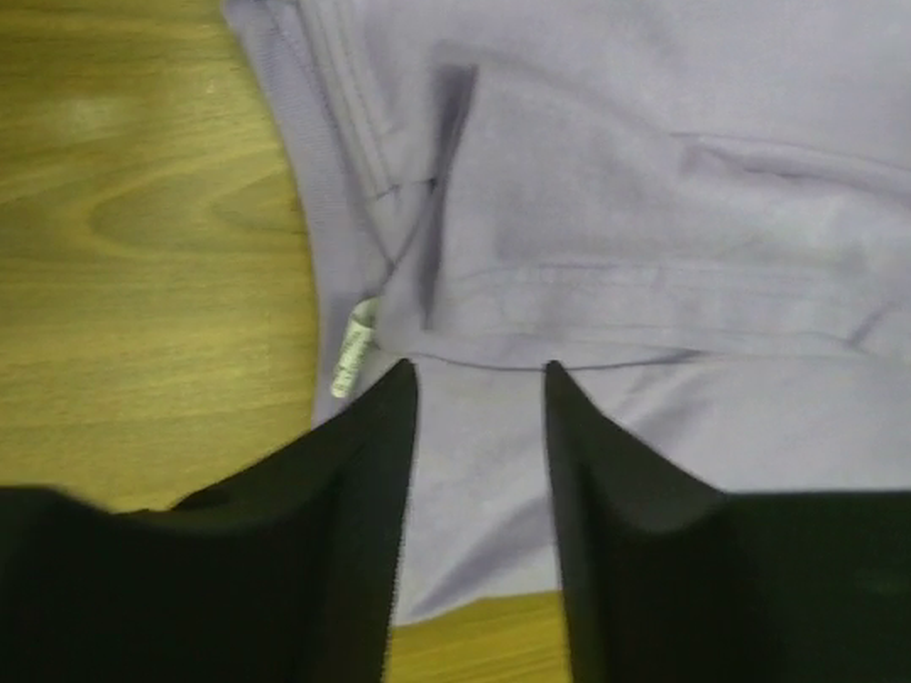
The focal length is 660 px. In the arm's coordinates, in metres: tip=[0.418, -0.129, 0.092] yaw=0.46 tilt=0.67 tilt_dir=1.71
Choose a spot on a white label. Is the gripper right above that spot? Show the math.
White label: pixel (359, 328)
Going straight down, the gripper lands at: (438, 303)
Gap right in the picture ≈ -0.025 m
Gap up in the picture ≈ -0.009 m
Picture right, in the arm's axes = (cos(yaw), sin(yaw)) = (cos(0.46), sin(0.46)) = (0.896, 0.444)
Picture up, in the arm's axes = (-sin(yaw), cos(yaw)) = (-0.444, 0.896)
Move = gap right × picture right + gap up × picture up = -0.025 × (0.896, 0.444) + (-0.009) × (-0.444, 0.896) = (-0.018, -0.019) m
Goal = tip + move = (0.418, -0.129) + (-0.018, -0.019) = (0.400, -0.148) m
Distance to move = √((-0.018)² + (-0.019)²) = 0.026 m
Lined up (within 0.02 m)? 0.026 ≥ 0.02, so no
